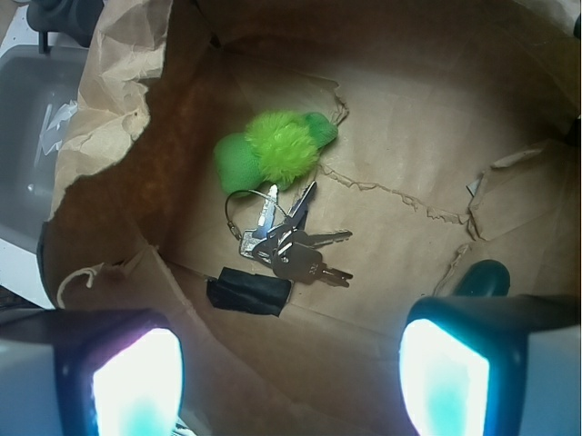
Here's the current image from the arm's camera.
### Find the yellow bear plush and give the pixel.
no yellow bear plush in view

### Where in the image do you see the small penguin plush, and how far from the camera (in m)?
not in frame

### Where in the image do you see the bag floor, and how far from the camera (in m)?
<409, 153>, 0.190 m

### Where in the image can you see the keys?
<289, 241>

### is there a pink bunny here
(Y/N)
N

